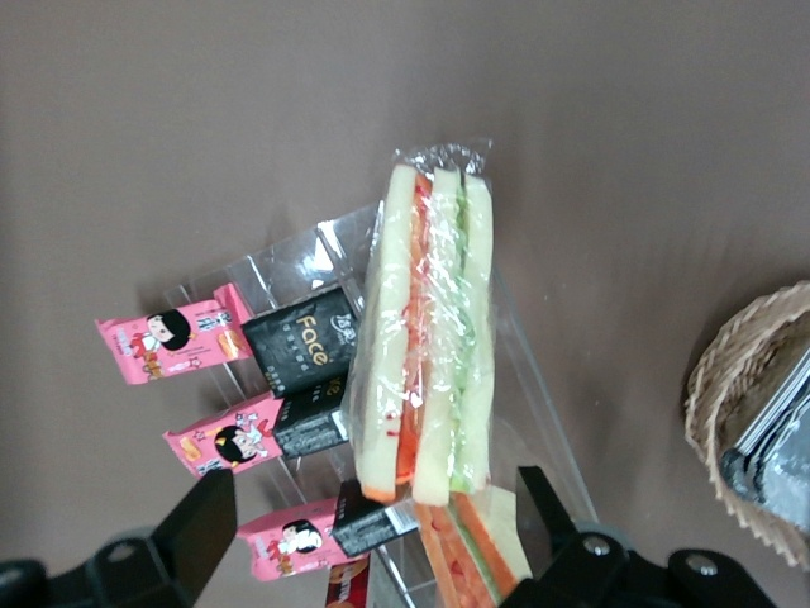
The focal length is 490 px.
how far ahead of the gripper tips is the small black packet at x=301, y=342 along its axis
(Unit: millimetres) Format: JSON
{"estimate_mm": 147}
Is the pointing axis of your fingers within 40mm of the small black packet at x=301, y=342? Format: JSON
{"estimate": false}
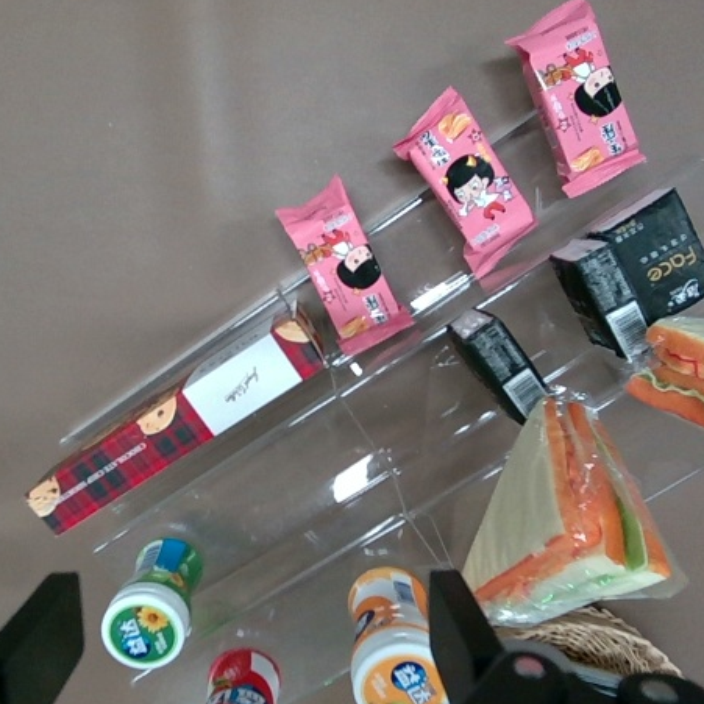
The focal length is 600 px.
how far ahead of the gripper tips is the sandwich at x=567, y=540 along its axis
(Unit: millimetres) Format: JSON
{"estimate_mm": 128}
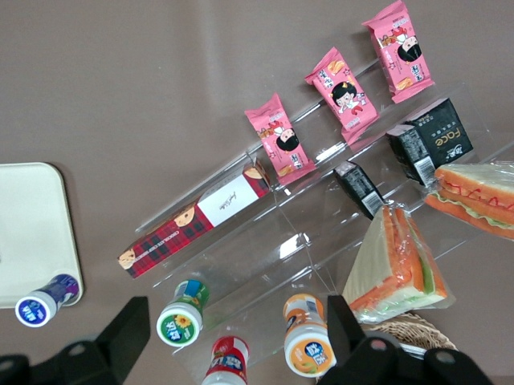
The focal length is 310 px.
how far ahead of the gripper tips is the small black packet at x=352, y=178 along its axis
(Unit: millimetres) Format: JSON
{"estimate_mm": 223}
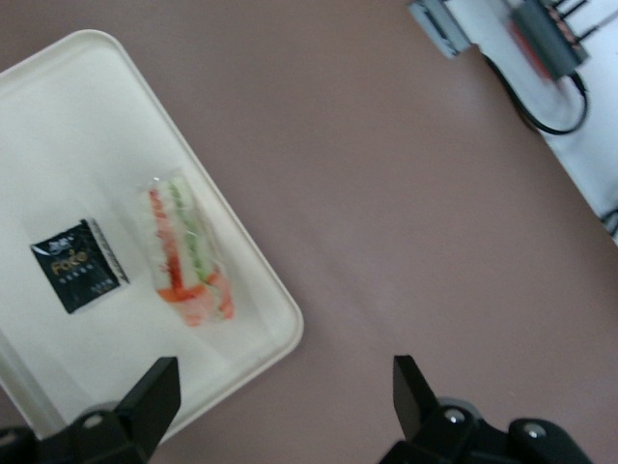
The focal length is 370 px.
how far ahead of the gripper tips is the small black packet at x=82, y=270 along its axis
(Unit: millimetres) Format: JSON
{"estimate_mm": 181}
